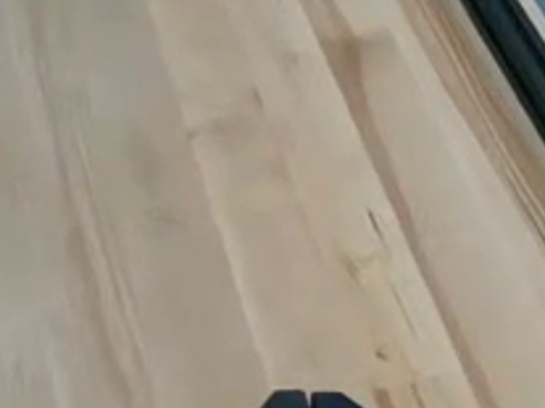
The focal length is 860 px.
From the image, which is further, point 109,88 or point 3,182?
point 109,88

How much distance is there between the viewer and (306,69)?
19.18 inches

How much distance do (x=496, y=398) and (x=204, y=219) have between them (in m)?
0.161

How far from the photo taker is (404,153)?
0.456 metres

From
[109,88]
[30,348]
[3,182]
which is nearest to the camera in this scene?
[30,348]

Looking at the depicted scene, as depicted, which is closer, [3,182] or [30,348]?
[30,348]

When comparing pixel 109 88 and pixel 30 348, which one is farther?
pixel 109 88

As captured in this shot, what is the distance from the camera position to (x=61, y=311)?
1.259 ft

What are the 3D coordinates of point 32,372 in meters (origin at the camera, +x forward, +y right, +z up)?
(0.365, -0.105, -0.074)

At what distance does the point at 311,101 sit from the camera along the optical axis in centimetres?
47.4

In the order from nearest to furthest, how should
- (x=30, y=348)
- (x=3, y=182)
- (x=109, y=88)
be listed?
1. (x=30, y=348)
2. (x=3, y=182)
3. (x=109, y=88)

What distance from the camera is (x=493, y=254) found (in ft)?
1.384

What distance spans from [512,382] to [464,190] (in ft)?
0.352

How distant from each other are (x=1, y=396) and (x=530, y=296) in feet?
0.813

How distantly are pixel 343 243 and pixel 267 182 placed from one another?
2.02 inches

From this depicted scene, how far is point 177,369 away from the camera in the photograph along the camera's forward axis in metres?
0.371

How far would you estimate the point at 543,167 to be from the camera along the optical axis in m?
0.457

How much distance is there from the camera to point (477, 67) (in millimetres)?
498

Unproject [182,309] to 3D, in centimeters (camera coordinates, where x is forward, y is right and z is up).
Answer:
(38.9, -4.1, -4.9)

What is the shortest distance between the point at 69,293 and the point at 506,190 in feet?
0.742

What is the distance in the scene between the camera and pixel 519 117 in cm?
47.8

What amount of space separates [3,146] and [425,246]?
22.0cm

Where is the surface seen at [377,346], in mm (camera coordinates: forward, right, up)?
(386, 47, -65)
